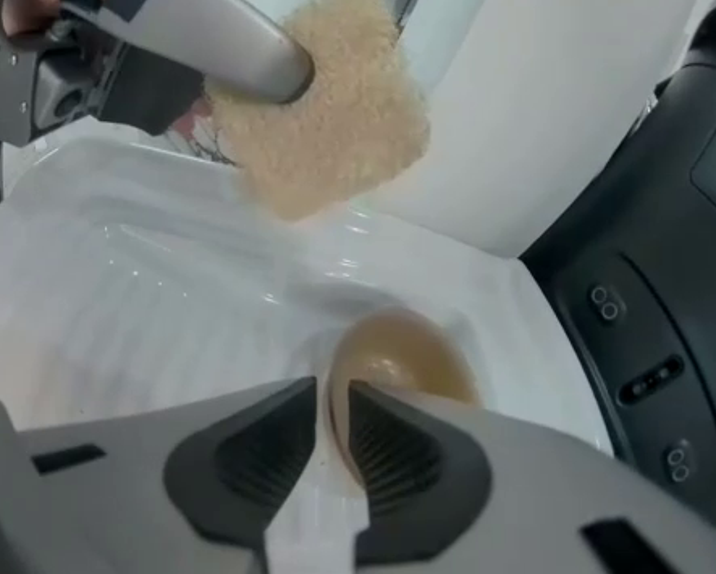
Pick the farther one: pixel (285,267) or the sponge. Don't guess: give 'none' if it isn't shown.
pixel (285,267)
